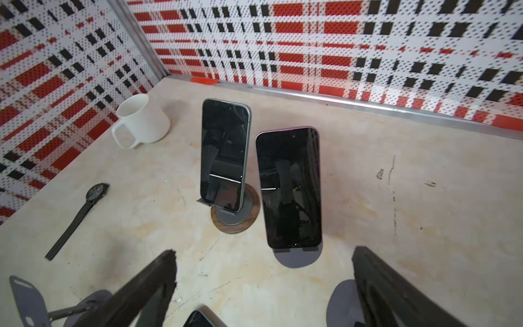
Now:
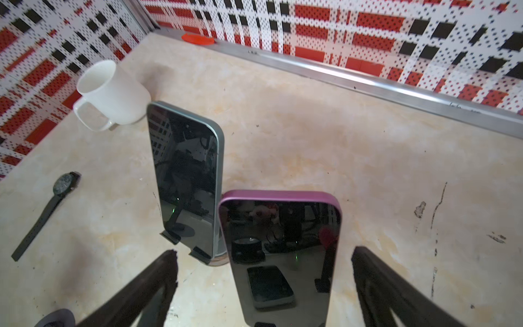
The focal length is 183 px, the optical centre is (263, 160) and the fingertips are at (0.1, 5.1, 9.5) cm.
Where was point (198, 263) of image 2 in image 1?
[221, 233]
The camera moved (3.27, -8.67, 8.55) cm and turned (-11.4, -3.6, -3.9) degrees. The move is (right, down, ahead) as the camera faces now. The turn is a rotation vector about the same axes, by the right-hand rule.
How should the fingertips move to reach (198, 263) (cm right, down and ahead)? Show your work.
In image 1: (221, 233)
Lens distortion: small
Without the rotation = (221, 233) rotated by (11.4, 3.6, 3.9) degrees = (232, 190)
Parallax in y = 190 - 263 = -73 px
Pixels from centre = 190 - 160 = 30 px
Depth = (focal length * move down - pixels from centre * move ahead) / parallax = (183 * (-8.67) - 30 * 8.55) / (-73) = (-1586.61 - 256.5) / (-73) = -1843.11 / (-73) = 25.2 cm
Right of the camera ~ -9.0 cm
Down from the camera ~ 13.1 cm
From the fingertips = (right, down, depth) - fingertips = (-9.0, 13.1, 25.2) - (0.1, 5.1, 9.5) = (-9.1, 8.0, 15.7) cm
Between the fingers? no
